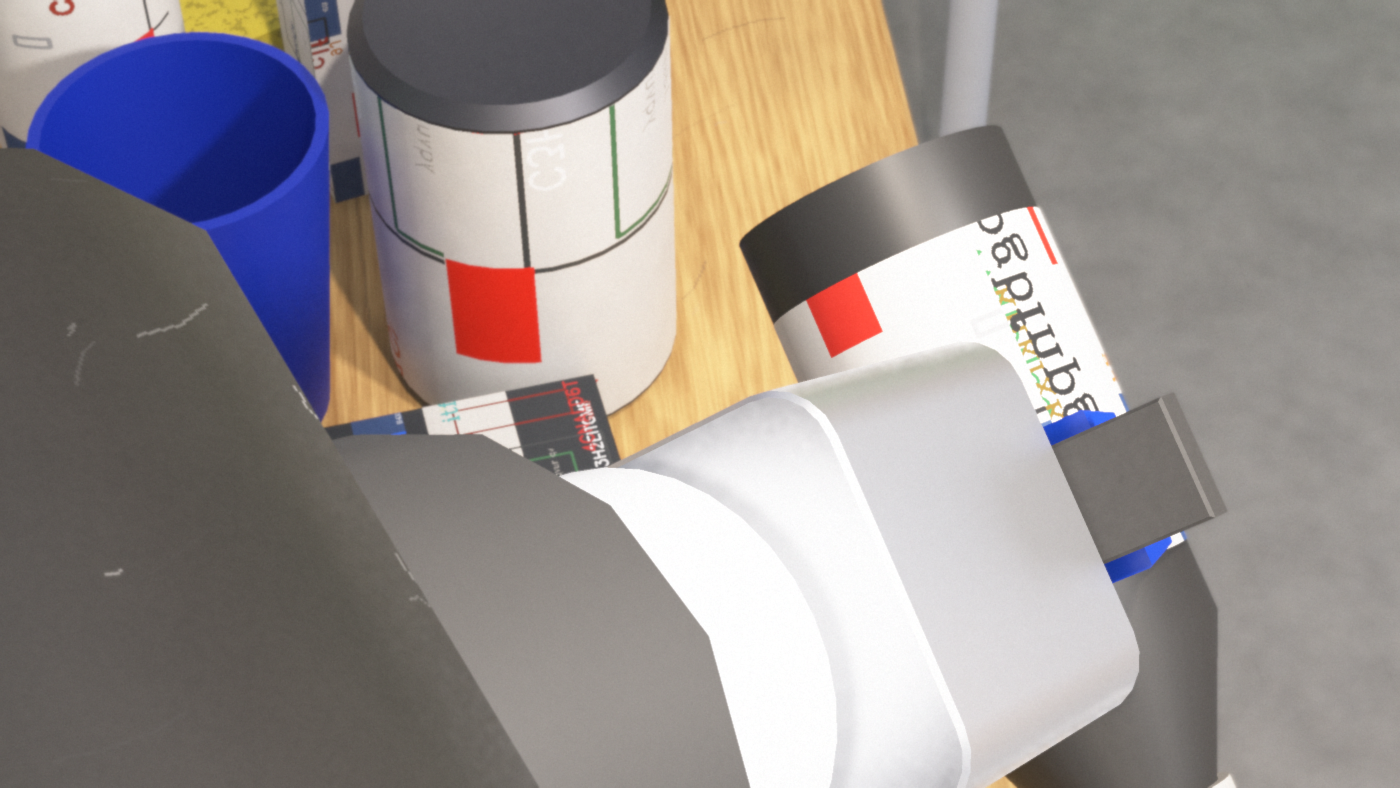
**Question:** distance the can at column 520, row 190 and the spot at pixel column 1255, row 770
Measure in centimeters.
**Answer:** 100.0 cm

**Question:** distance the spot at pixel column 867, row 687 and the spot at pixel column 1269, row 557
Measure in centimeters.
**Answer:** 131.6 cm

**Question:** distance the spot at pixel column 299, row 496 and the spot at pixel column 767, row 84
Measure in centimeters.
**Answer:** 52.4 cm

**Question:** distance the spot at pixel column 492, row 622 and the spot at pixel column 1383, row 548
Measure in centimeters.
**Answer:** 141.1 cm

**Question:** Which is farther out, the spot at pixel column 867, row 687 or the can at column 520, row 190?
**Answer:** The can at column 520, row 190

**Question:** Between the spot at pixel column 299, row 496 and the spot at pixel column 1255, row 770, which is nearer the lens?
**Answer:** The spot at pixel column 299, row 496

**Question:** What's the distance from my viewpoint to the spot at pixel column 767, row 84? Measure in centimeters.
**Answer:** 74.1 cm

**Question:** The spot at pixel column 492, row 622 — depth? Measure in centimeters.
**Answer:** 25.0 cm

